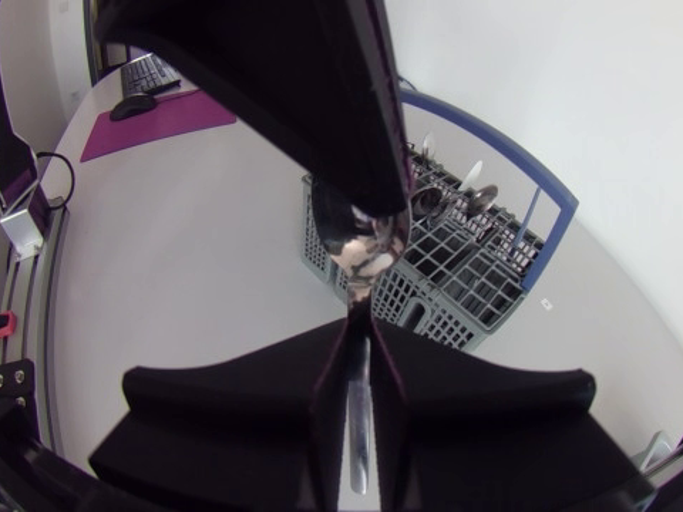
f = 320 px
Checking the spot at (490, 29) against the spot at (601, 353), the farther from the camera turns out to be the spot at (490, 29).
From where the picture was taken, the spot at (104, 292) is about 31.6 cm away.
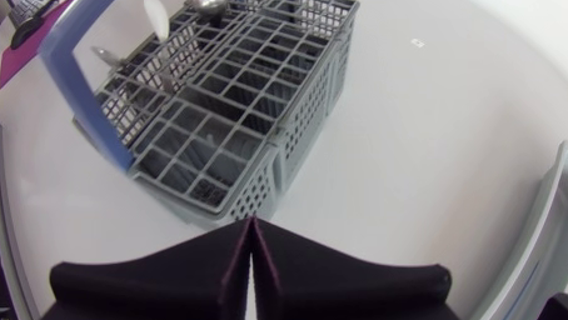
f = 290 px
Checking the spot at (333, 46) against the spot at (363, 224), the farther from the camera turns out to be the spot at (363, 224).
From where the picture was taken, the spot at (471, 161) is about 27.4 cm away.
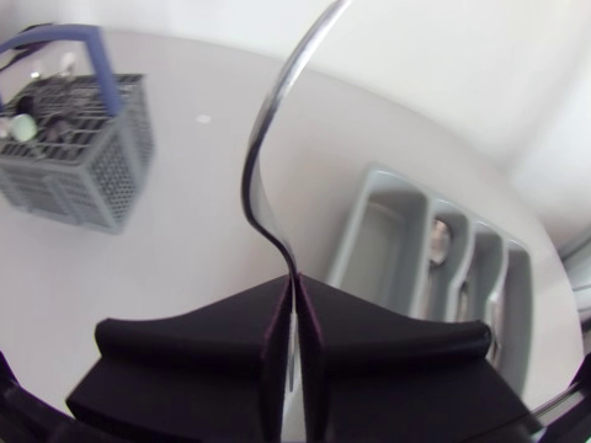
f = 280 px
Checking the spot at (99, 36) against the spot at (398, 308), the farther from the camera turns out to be the spot at (398, 308).
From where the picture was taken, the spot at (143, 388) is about 4.1 cm away.
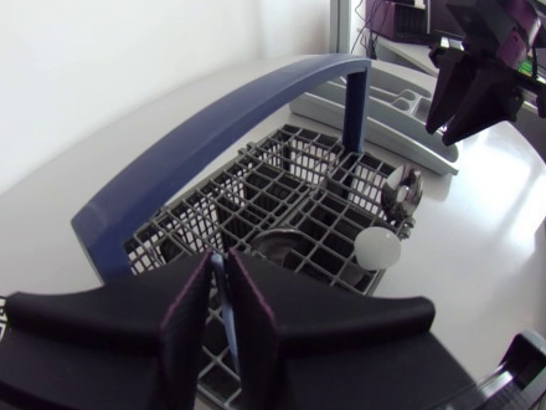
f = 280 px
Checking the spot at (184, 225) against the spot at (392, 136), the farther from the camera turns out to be the spot at (392, 136).
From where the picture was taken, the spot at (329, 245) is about 18.0 cm away.
